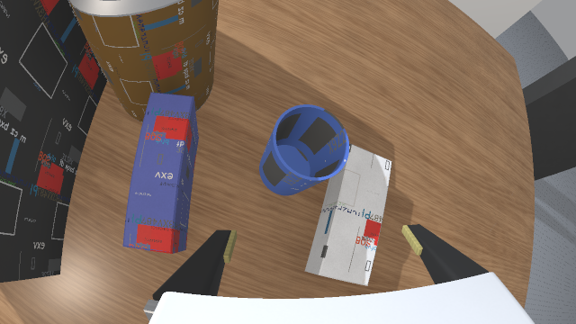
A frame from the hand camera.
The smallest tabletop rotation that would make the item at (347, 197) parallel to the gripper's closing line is 73°.
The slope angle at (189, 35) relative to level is 90°.
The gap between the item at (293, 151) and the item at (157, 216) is 0.041 m.
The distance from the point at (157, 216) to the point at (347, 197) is 0.111 m.
